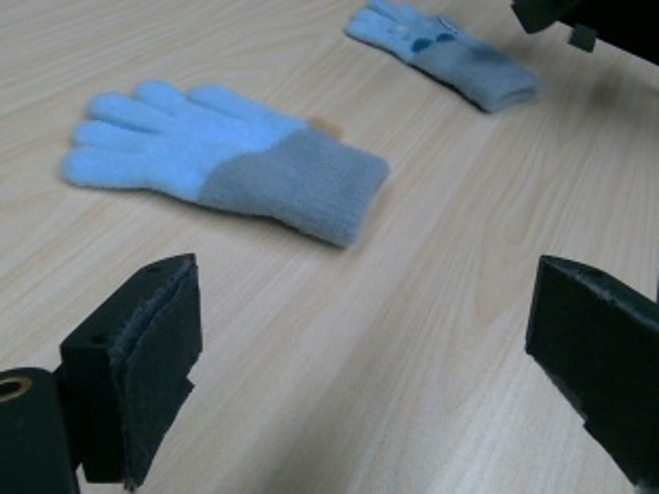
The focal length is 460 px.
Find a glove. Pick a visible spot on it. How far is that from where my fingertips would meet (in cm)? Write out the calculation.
Where the fingertips would meet: at (364, 284), depth ≈ 11.4 cm
Glove: at (195, 144), depth ≈ 19.9 cm
Ahead = object depth - fingertip depth = 19.9 - 11.4 = 8.5 cm
Right of the fingertips ≈ -6.6 cm
Down from the fingertips ≈ -5.5 cm
Straight-line distance = sqrt(ahead^2 + right^2 + down^2) = sqrt(8.5^2 + (-6.6)^2 + (-5.5)^2) = 12.1 cm
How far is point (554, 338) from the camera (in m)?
0.090
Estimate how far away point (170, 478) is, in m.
0.129
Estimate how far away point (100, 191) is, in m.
0.186
